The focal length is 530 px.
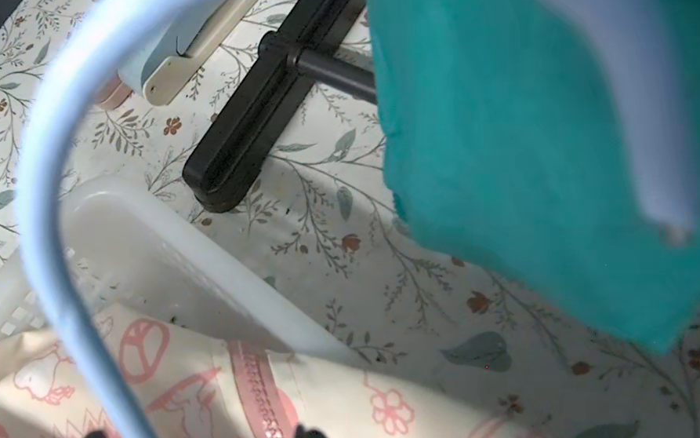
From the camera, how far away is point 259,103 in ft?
1.185

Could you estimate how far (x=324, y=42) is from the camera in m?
0.386

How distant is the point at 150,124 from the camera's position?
41.5 cm

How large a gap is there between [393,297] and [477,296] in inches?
1.78

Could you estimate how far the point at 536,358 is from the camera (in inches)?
12.57

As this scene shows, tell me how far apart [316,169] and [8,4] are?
454mm

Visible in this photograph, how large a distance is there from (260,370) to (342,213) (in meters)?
0.162

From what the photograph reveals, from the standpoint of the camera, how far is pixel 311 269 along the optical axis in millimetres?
352

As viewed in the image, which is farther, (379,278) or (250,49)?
(250,49)

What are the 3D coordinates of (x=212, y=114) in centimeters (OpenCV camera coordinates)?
(-11.1, -7.8, 40.7)

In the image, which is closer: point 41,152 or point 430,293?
point 41,152

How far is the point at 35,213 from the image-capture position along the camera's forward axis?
0.042 m

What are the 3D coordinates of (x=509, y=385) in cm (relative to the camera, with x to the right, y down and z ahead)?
(7.6, 7.8, 31.6)

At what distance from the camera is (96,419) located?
0.228m

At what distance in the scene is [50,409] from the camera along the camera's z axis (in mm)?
231

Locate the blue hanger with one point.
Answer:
(40, 153)

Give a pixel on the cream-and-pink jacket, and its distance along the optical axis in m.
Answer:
(415,415), 0.202 m

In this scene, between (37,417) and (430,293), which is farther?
(430,293)

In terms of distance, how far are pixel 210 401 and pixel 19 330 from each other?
0.456 ft
